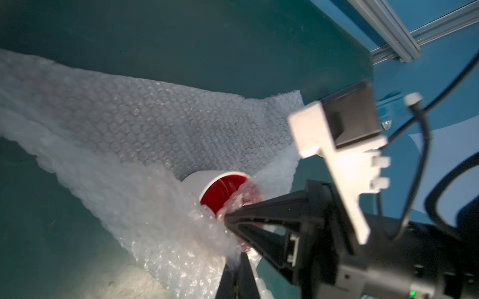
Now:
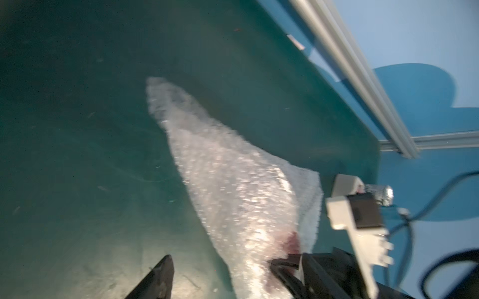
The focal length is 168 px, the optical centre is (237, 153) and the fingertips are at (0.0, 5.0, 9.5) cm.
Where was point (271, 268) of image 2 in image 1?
[229, 228]
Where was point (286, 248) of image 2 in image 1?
[247, 197]
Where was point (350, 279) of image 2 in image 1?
[329, 220]
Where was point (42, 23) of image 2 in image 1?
out of view
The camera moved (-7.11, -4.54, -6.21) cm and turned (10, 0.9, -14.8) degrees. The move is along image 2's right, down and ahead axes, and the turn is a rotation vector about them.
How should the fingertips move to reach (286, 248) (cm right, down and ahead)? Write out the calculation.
Match in image 1: (247, 197)
Lens distortion: small
Without the rotation = (247, 197) rotated by (-10, -0.9, 14.8) degrees = (229, 231)
Disparity in x = 229 - 286 = -57 px
Pixels from centre = 229 - 237 = -8 px
Depth = (focal length * move right - pixels from centre * move ahead) / disparity = (168 * (-7.11) - (-8) * (-6.21)) / (-57) = (-1194.48 - 49.68) / (-57) = -1244.16 / (-57) = 21.8 cm
Right of the camera: about 6.3 cm
Down from the camera: about 11.6 cm
Offset = (right, down, depth) - fingertips = (6.3, 11.6, 21.8) - (0.0, 5.0, 9.5) = (6.3, 6.6, 12.3) cm
If I closed now, would that point be between the fingertips? no
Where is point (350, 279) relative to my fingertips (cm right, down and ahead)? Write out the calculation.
Match in image 1: (329, 220)
Lens distortion: small
Without the rotation = (329, 220) rotated by (-10, -0.9, 14.8) degrees = (309, 280)
Disparity in x = 309 - 350 = -41 px
Pixels from centre = 309 - 237 = 72 px
Depth = (focal length * move right - pixels from centre * move ahead) / disparity = (168 * (-7.11) - 72 * (-6.21)) / (-41) = (-1194.48 - (-447.12)) / (-41) = -747.36 / (-41) = 18.2 cm
Right of the camera: about 12.3 cm
Down from the camera: about 12.9 cm
Offset = (right, down, depth) - fingertips = (12.3, 12.9, 18.2) - (0.0, 5.0, 9.5) = (12.3, 7.9, 8.7) cm
If I closed now, would that point be between the fingertips? no
